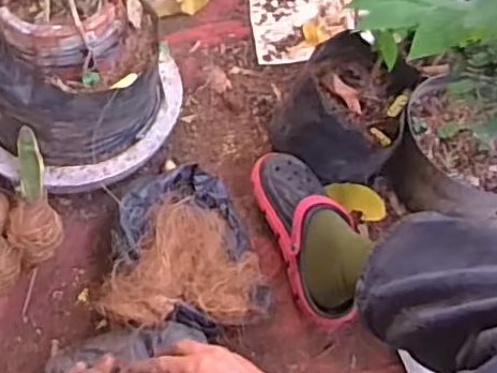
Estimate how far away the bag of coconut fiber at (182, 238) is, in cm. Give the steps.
Edge pixels: (96, 293), (269, 293)
Real size ~ 24.5 cm
Size in pixels = 269 - 96 = 173 px
Focal length ~ 650 px
Depth = focal length * real size / size in pixels = 650 * 24.5 / 173 = 92.1 cm
